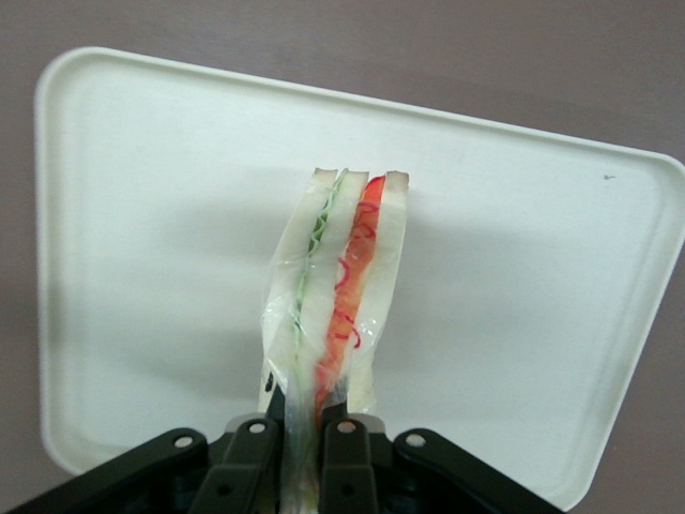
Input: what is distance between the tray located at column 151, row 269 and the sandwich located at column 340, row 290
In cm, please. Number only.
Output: 15.7
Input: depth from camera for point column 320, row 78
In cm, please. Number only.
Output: 23.2
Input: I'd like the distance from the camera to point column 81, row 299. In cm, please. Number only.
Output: 25.4
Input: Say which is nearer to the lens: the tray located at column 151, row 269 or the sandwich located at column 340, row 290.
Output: sandwich
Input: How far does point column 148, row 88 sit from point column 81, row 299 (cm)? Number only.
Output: 13.3
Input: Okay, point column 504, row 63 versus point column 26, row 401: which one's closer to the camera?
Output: point column 504, row 63
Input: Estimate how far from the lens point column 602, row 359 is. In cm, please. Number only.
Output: 28.8
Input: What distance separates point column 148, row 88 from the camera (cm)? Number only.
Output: 22.7
